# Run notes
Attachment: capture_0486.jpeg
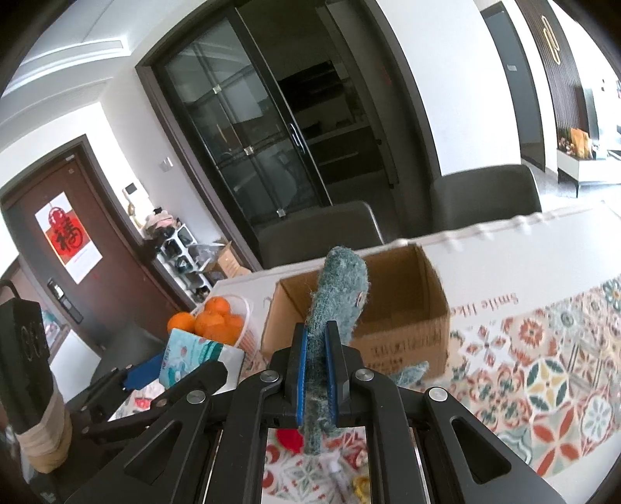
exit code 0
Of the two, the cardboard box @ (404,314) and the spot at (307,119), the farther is the spot at (307,119).
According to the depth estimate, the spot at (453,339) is 0.3 m from the camera.
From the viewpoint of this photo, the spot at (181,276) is 1.9 m away.
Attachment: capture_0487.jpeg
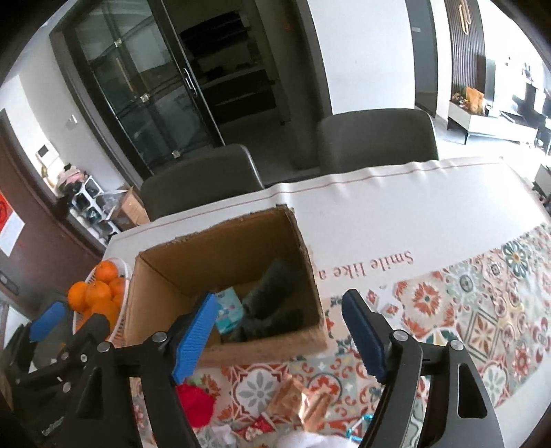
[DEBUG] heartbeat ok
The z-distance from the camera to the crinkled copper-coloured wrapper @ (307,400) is 0.2 m.
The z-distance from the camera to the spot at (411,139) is 0.5 m.
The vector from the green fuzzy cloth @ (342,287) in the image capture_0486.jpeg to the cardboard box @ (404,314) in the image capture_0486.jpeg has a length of 0.3 m.
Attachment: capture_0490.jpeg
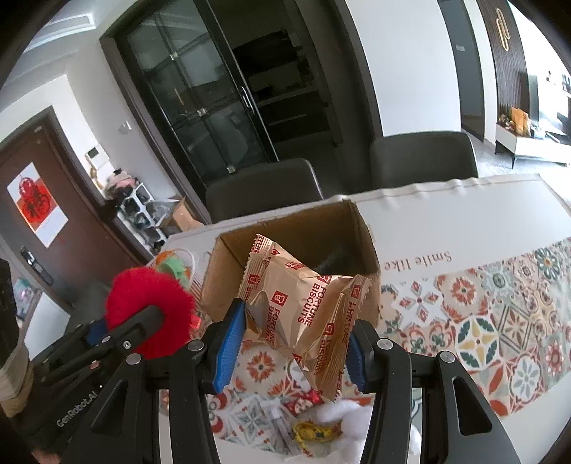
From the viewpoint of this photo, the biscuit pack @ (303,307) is 0.1 m away.
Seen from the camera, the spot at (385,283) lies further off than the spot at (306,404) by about 0.1 m.
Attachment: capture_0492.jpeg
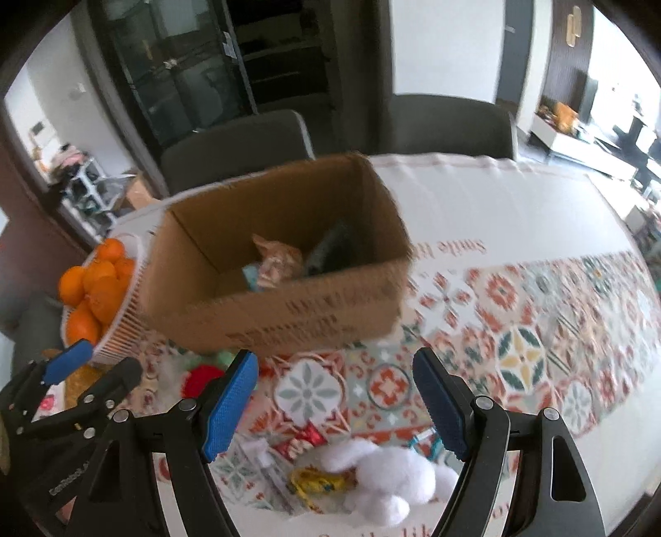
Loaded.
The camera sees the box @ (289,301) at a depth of 0.2 m.
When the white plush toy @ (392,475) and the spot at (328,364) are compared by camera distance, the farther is the spot at (328,364).
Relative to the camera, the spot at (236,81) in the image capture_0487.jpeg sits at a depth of 2.3 m.
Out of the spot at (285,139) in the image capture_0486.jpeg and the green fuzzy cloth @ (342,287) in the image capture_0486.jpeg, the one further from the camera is the spot at (285,139) in the image capture_0486.jpeg.
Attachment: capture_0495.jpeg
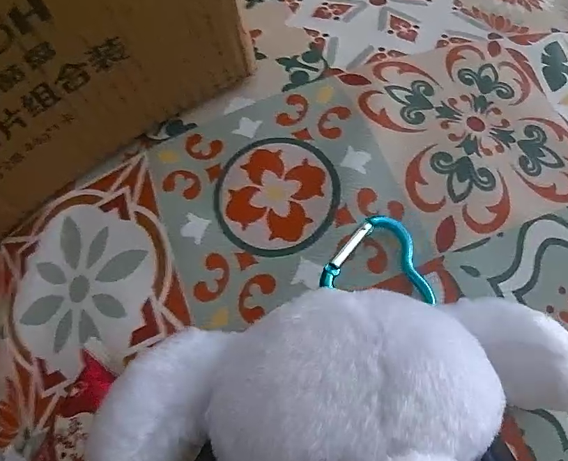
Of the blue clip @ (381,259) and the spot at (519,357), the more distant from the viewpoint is the blue clip @ (381,259).
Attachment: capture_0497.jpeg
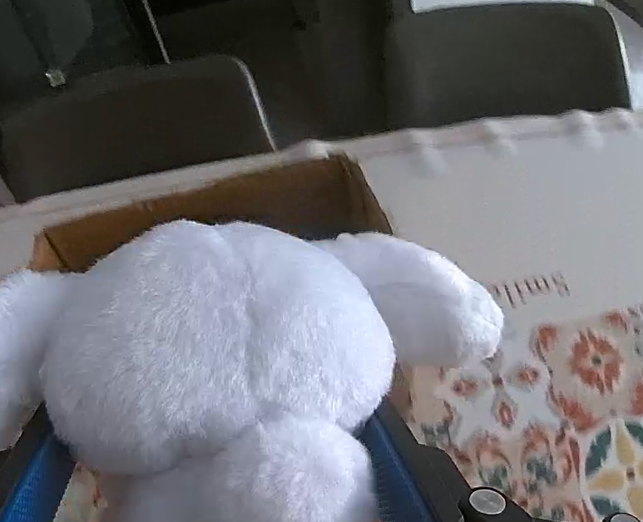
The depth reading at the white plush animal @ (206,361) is 0.1 m.
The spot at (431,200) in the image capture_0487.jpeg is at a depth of 0.4 m.
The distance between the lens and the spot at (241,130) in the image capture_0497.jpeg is 0.6 m.
